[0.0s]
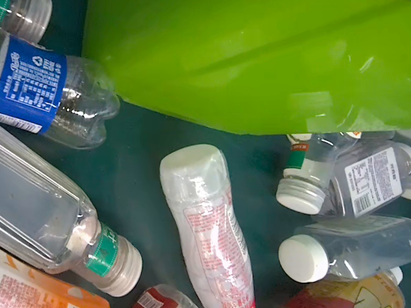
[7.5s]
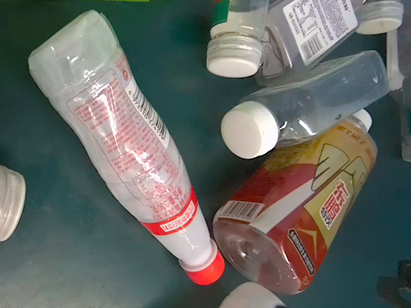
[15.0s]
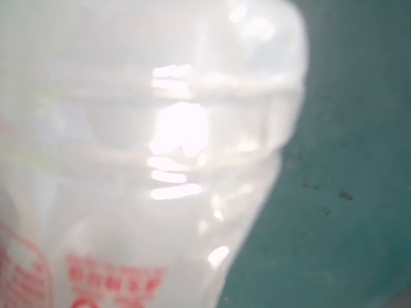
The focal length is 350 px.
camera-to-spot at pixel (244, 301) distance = 14 cm
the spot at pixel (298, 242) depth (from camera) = 14 cm
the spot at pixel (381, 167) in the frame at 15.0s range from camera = 14 cm
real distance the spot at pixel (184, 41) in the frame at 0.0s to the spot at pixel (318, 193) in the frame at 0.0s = 25 cm
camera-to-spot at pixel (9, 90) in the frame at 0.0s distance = 19 cm
